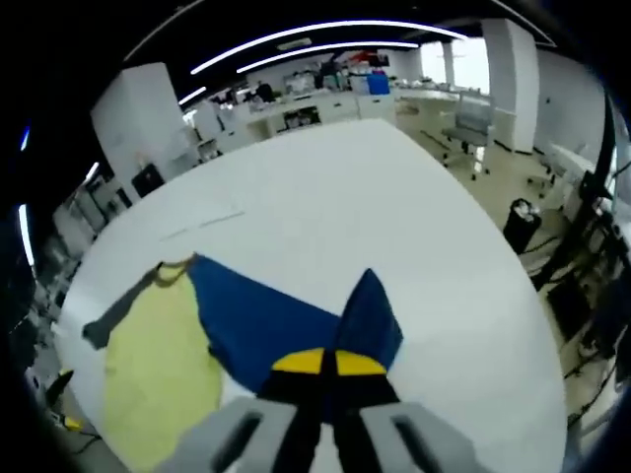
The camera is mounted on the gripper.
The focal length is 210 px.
Question: How far is the blue sleeve at [286, 321] from where the picture was taken?
Answer: About 22.5 cm.

Question: Which one is closer to the lens, the surface at [246, 185] or the surface at [480, 185], in this image?
Answer: The surface at [246, 185].

Question: The surface at [371, 243] is how far from the camera?
Answer: About 28.3 cm.

Question: Quick one: depth of the surface at [174, 237]?
Answer: About 43.1 cm.

Question: How much distance separates the camera from the surface at [219, 383]?
Answer: About 18.1 cm.

Question: Compare the surface at [399, 165] with the surface at [156, 202]: which one is closer to the camera?
Answer: The surface at [399, 165].

